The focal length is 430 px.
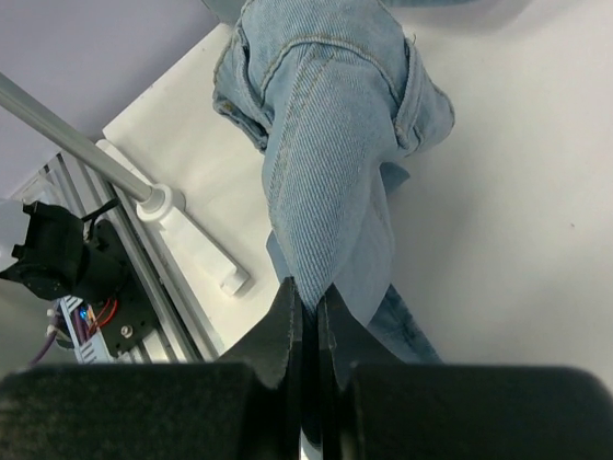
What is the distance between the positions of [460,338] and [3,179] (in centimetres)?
74.3

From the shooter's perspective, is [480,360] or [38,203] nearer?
[480,360]

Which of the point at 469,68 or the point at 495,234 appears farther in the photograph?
the point at 469,68

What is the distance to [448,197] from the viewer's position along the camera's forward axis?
43.1 cm

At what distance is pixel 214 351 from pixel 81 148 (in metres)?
0.255

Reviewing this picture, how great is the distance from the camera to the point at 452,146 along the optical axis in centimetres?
45.2

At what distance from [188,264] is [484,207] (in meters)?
0.340

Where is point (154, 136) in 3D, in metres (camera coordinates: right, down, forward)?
(-0.229, -0.141, 0.652)

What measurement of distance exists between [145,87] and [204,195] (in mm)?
308

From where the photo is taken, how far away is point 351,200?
138 millimetres

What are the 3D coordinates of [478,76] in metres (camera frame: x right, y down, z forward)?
(0.194, -0.173, 0.475)

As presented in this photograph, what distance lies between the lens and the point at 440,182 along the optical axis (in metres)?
0.441

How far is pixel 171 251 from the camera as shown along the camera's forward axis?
544 millimetres

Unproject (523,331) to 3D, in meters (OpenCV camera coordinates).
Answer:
(0.184, 0.086, 0.356)

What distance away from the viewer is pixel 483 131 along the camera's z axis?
445 millimetres

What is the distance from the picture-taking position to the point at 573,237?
1.214 ft

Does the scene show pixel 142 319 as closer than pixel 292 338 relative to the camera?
No

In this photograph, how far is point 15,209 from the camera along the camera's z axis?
0.430 metres

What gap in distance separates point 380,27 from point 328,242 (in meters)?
0.103

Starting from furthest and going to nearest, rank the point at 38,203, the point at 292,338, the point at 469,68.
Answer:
the point at 469,68 → the point at 38,203 → the point at 292,338

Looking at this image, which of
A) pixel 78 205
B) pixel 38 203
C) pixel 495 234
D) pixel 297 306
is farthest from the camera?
pixel 78 205

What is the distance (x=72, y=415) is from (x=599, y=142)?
47.5 cm

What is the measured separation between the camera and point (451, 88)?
1.582 ft
